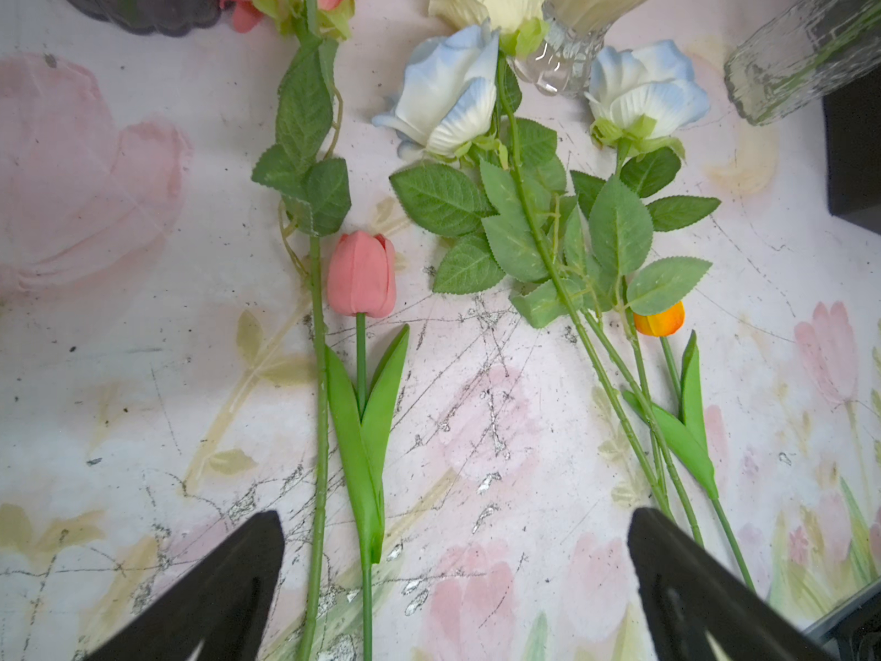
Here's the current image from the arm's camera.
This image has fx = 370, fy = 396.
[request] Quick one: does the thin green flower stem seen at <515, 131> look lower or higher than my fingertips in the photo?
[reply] higher
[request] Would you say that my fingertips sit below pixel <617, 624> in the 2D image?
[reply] nope
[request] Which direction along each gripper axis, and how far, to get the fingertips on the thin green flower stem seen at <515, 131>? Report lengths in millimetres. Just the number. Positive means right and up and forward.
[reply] [39, 82, 202]
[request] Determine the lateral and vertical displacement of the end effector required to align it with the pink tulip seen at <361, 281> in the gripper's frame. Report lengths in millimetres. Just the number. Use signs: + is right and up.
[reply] [-47, 21]
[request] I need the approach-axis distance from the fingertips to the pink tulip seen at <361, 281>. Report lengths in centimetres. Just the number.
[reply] 11.4
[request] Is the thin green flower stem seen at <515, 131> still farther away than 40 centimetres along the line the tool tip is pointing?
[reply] nope
